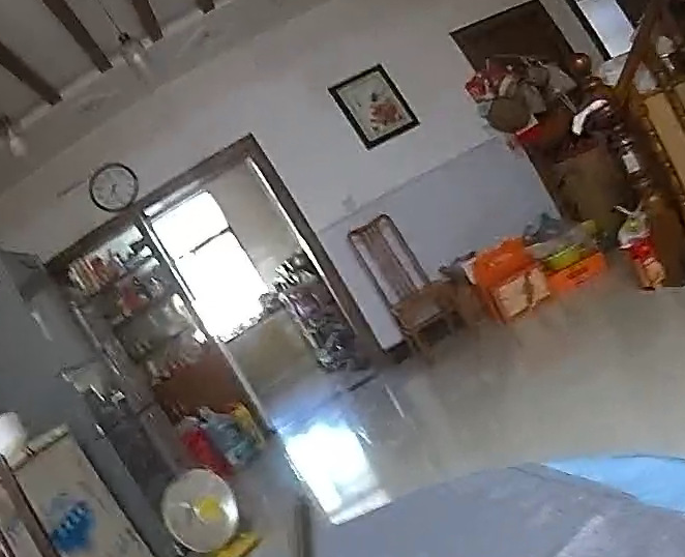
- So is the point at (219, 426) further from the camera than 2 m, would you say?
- yes
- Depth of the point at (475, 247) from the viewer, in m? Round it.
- 4.8 m
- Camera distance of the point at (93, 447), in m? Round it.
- 2.7 m
